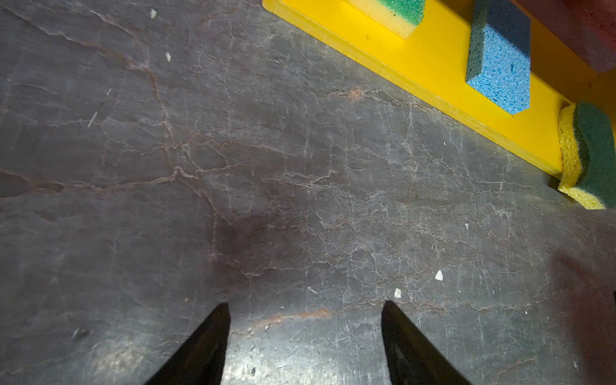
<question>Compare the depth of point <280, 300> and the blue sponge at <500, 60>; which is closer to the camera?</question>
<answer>point <280, 300></answer>
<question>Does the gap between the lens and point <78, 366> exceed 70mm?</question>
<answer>yes</answer>
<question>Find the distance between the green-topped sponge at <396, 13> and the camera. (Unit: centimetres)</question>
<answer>Looks like 18.5cm.</answer>
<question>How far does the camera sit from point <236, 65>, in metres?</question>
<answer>I'd estimate 0.159m.</answer>
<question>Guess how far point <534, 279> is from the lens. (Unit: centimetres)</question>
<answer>24.0cm.</answer>
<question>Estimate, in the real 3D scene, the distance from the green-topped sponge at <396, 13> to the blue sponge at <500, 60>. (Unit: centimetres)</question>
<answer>My estimate is 13.3cm.</answer>
